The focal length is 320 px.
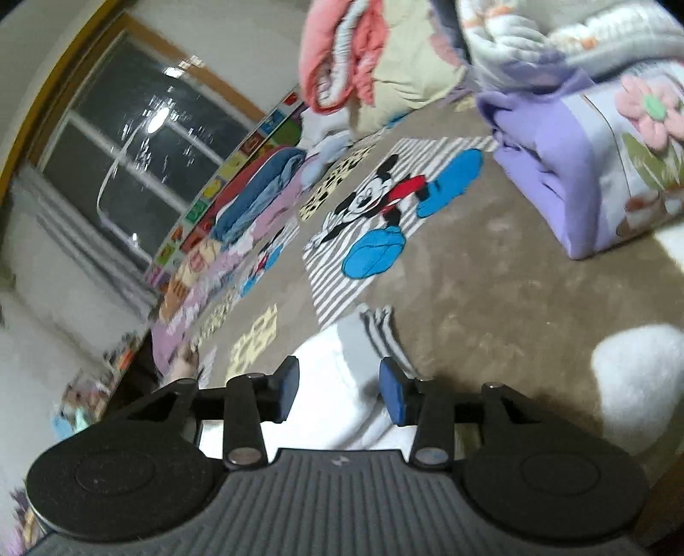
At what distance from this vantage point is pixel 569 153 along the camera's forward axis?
0.101m

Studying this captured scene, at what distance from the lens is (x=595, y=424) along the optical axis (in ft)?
0.274

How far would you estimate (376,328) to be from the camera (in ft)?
0.739

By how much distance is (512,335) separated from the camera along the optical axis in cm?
14.5

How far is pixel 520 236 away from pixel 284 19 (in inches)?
83.28

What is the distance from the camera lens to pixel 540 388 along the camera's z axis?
11.4 centimetres

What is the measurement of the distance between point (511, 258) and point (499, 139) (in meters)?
0.126

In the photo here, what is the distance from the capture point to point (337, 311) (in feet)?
1.067

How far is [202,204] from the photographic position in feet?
5.753

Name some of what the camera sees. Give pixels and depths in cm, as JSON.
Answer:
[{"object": "folded purple quilt", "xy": [577, 171], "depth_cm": 10.2}]

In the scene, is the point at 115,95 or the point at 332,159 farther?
the point at 115,95

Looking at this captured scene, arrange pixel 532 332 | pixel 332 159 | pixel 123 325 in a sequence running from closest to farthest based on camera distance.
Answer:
pixel 532 332
pixel 332 159
pixel 123 325

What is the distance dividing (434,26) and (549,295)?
66.7cm

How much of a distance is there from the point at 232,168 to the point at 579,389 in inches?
75.45

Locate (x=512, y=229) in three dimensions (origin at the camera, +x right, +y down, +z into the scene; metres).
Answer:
(0.118, -0.040, 0.190)

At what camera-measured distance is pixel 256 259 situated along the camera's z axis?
3.477ft

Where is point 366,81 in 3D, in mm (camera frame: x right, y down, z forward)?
(76, -568, 738)

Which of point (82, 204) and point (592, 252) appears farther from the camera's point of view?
point (82, 204)
